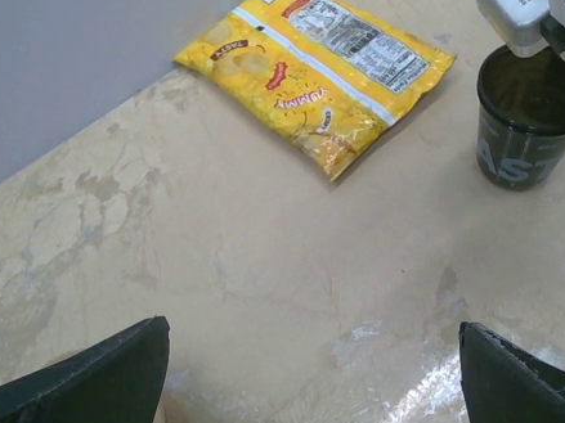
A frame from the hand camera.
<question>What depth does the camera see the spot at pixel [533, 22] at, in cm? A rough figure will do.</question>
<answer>19 cm</answer>
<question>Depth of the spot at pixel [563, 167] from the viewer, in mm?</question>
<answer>420 mm</answer>
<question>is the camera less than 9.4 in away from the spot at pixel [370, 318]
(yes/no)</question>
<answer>No</answer>
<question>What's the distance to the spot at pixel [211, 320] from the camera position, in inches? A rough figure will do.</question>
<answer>16 in</answer>
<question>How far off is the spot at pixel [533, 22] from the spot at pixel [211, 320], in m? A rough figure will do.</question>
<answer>0.31 m</answer>
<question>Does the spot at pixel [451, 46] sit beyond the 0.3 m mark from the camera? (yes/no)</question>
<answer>Yes</answer>
